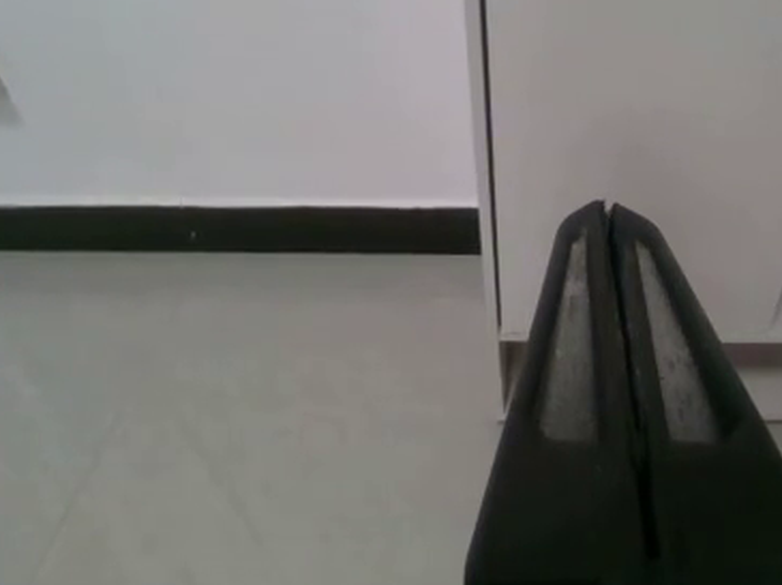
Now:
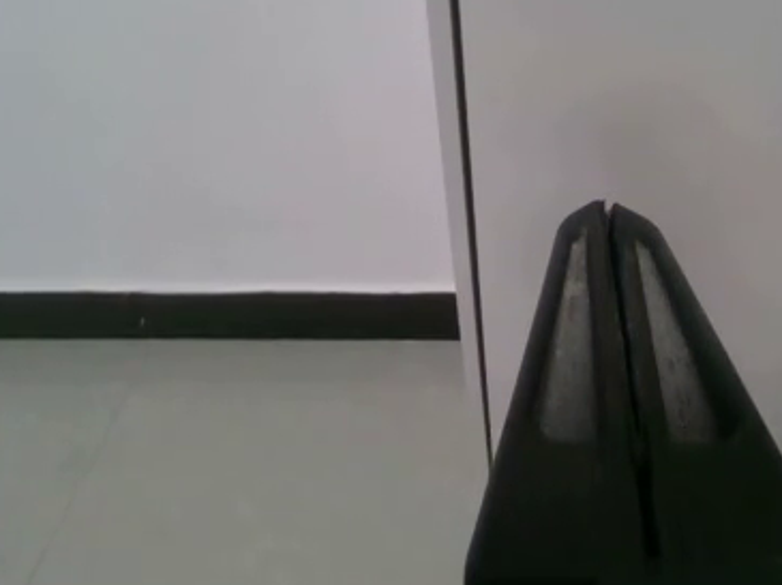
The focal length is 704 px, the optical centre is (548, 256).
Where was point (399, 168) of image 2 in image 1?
[423, 89]
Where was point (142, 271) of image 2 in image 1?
[196, 186]
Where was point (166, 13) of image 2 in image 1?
out of view
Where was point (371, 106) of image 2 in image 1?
[401, 32]
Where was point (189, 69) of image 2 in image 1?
out of view
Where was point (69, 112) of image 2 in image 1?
[145, 37]
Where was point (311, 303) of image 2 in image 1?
[343, 216]
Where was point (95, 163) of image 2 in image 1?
[163, 84]
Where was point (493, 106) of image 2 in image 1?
out of view
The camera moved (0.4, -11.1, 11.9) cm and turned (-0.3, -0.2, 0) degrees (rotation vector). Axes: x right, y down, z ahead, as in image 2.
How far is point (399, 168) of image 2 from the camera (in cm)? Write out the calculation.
Match in image 1: (423, 89)
Lens distortion: small
With the camera's turn undone = (423, 89) rotated by (0.3, 0.2, 0) degrees = (425, 85)
Parallax in y = 85 − 168 = -83 px
Pixels from centre = 85 − 256 = -171 px
Depth = (focal length × move down − pixels from centre × move ahead) / parallax = (704 × (-11.1) − (-171) × 11.9) / (-83) = (-7814.4 − (-2034.9)) / (-83) = -5779.5 / (-83) = 69.6 cm
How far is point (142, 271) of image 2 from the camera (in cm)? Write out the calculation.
Match in image 1: (196, 186)
Lens distortion: small
With the camera's turn undone = (196, 186) rotated by (0.3, 0.2, 0) degrees = (199, 182)
Parallax in y = 182 − 271 = -89 px
Pixels from centre = 182 − 256 = -74 px
Depth = (focal length × move down − pixels from centre × move ahead) / parallax = (704 × (-11.1) − (-74) × 11.9) / (-89) = (-7814.4 − (-880.6)) / (-89) = -6933.8 / (-89) = 77.9 cm
